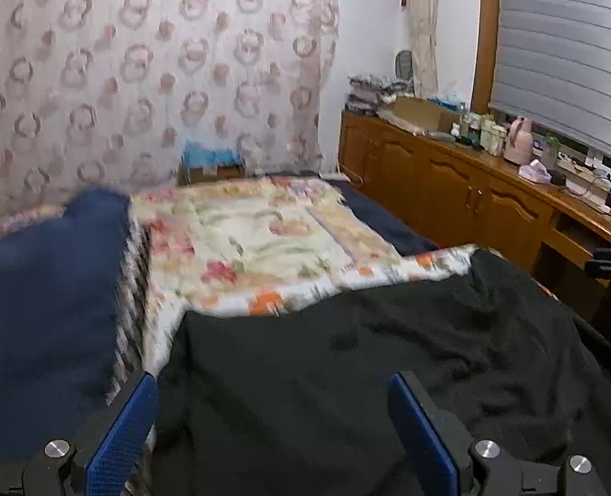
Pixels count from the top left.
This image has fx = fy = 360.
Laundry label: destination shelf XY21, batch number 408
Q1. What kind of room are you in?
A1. It looks like a bedroom, with a bed covered in floral fabric and a long wooden cabinet.

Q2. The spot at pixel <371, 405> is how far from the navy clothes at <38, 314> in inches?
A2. about 8.9 in

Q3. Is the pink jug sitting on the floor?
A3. No, the pink jug is on top of the wooden cabinet by the window.

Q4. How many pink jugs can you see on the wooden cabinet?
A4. There is one pink jug on the cabinet.

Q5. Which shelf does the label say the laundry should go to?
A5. Shelf XY21

